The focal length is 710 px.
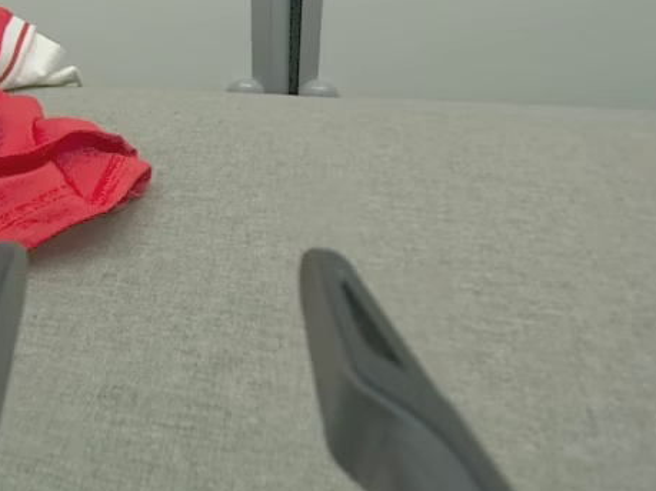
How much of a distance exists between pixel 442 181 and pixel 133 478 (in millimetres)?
183

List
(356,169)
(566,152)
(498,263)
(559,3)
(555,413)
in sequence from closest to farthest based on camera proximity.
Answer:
(555,413) → (498,263) → (356,169) → (566,152) → (559,3)

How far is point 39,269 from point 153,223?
0.158ft

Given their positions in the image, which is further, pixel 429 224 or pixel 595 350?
pixel 429 224

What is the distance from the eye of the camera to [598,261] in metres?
0.27

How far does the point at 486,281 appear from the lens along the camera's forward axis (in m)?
0.25

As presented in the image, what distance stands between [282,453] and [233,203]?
0.12m

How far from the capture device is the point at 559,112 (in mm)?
391

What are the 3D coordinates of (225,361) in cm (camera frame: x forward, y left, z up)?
(21.1, 3.1, -3.5)

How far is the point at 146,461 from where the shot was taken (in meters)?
0.18

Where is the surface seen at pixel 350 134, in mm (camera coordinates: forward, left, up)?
(346, -10, 54)

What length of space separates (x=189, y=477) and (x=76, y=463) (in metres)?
0.03

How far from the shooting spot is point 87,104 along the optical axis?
36.7 cm

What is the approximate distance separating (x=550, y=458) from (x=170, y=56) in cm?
55.7

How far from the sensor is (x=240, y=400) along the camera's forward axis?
201 millimetres

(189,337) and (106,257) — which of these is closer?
(189,337)

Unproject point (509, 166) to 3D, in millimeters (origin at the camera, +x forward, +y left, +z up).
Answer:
(324, -76, 35)

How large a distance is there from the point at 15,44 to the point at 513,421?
0.34 metres

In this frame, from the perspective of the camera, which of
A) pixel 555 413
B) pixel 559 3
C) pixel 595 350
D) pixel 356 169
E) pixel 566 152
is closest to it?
pixel 555 413

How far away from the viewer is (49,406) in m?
0.19

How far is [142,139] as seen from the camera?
1.079 feet

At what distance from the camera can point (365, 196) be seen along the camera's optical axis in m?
0.29

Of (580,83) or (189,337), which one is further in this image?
(580,83)
